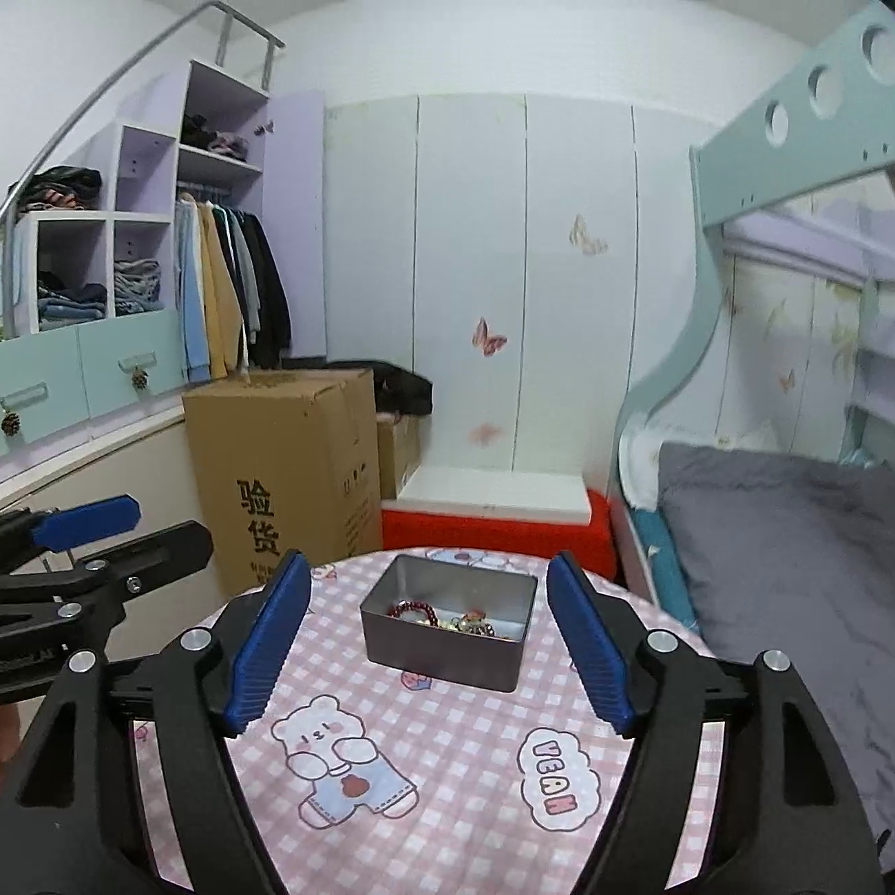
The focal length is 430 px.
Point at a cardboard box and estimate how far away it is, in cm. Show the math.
Position in the image: (399, 433)
Opposite edges: (398, 415), (399, 492)
Size in pixels = sqrt((399 - 398)^2 + (492 - 415)^2) = 77 px
True size: about 26.1 cm
Distance from the camera = focal length * true size / size in pixels = 430 * 26.1 / 77 = 145.8 cm
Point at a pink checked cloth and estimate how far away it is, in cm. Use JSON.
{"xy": [387, 781], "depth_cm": 24.0}
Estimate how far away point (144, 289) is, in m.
0.971
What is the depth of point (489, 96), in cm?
114.2
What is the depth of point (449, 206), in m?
1.324
